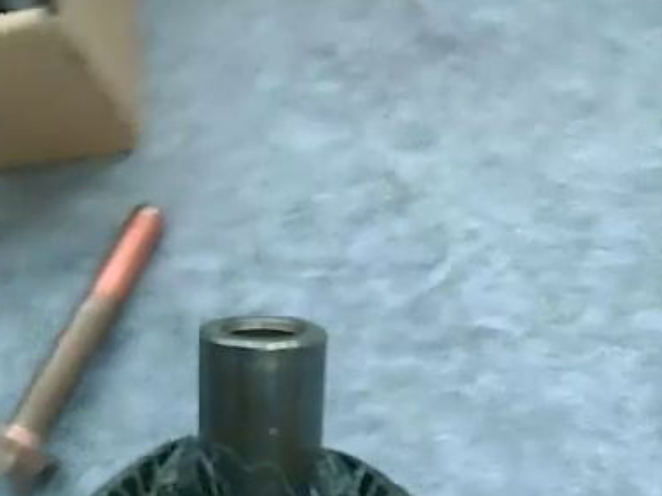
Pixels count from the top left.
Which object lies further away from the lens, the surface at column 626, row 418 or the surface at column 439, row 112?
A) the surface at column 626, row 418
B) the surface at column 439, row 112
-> B
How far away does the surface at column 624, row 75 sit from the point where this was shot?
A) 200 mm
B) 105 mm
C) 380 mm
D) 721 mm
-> A
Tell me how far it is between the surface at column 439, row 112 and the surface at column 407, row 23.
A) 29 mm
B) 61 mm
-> A
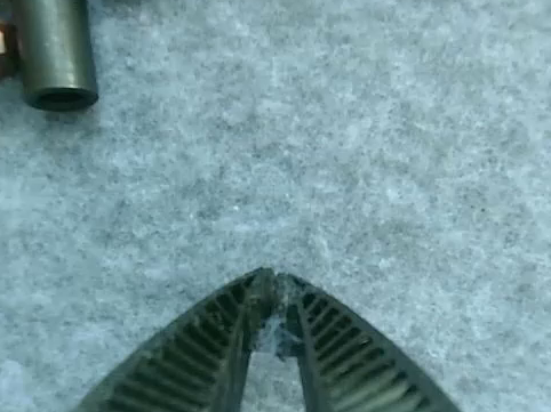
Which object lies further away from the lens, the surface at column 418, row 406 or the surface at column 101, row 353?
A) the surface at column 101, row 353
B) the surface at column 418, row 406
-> A
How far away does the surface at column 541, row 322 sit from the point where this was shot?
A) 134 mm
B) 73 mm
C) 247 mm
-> A
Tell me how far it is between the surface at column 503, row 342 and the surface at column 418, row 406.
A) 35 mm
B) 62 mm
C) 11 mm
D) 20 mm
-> B
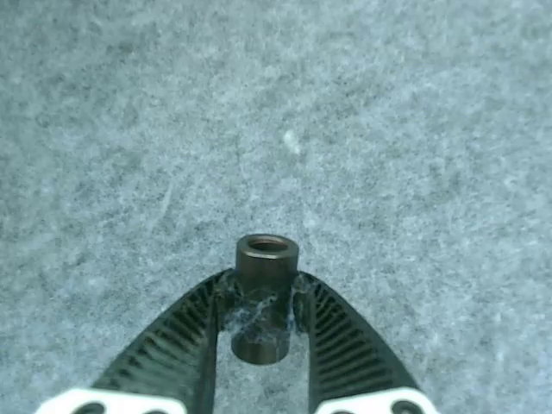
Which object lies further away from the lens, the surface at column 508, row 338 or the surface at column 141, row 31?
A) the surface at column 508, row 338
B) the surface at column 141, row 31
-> B
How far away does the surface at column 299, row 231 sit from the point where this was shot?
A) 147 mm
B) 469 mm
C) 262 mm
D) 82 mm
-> A
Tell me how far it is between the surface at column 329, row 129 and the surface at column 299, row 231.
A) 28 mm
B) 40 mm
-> B
